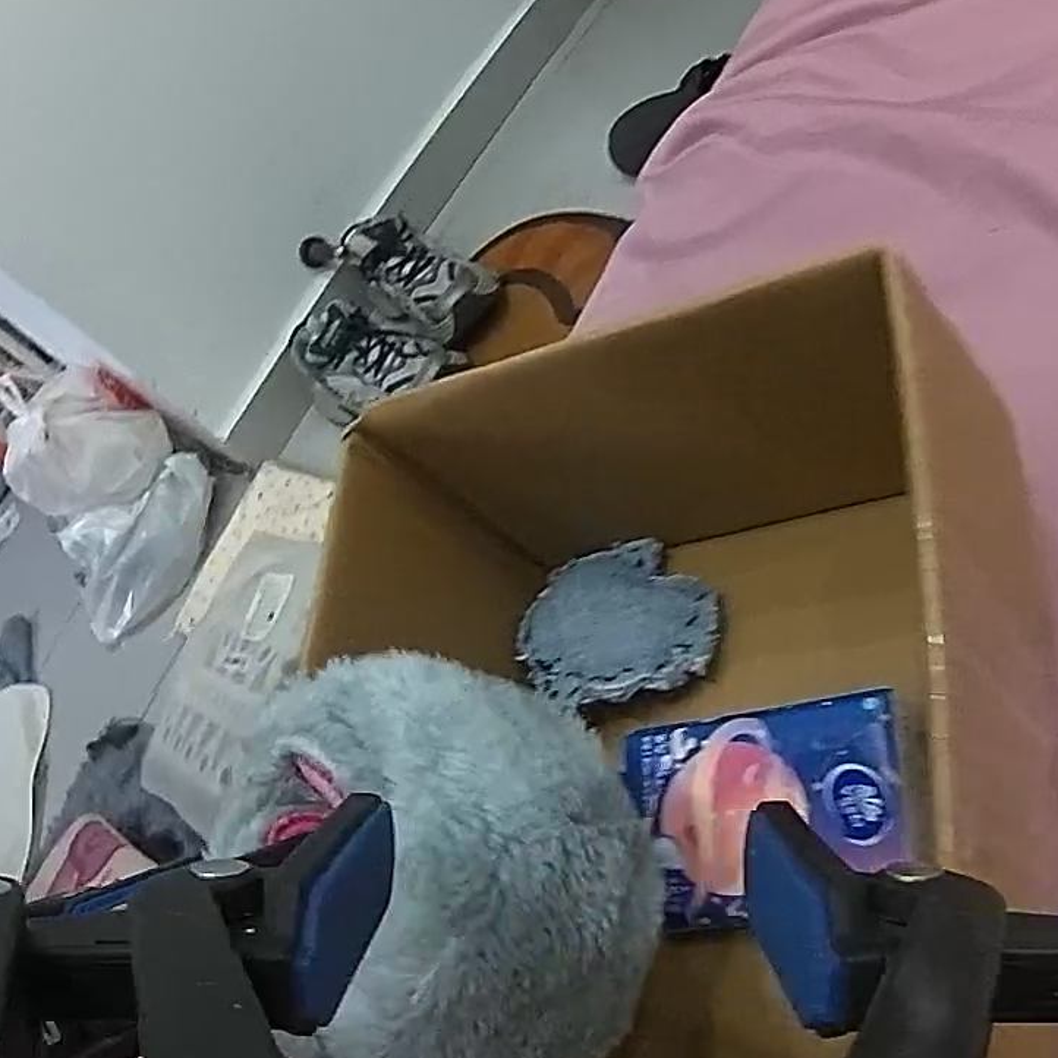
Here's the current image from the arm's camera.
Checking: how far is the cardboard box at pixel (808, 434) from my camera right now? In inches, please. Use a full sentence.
The cardboard box at pixel (808, 434) lies at roughly 10.7in from the camera.
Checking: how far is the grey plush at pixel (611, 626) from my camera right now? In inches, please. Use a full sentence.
The grey plush at pixel (611, 626) lies at roughly 12.0in from the camera.
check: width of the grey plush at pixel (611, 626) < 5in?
yep
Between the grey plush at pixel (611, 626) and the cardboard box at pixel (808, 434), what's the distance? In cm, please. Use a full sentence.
From the grey plush at pixel (611, 626) to the cardboard box at pixel (808, 434) it is 7.7cm.
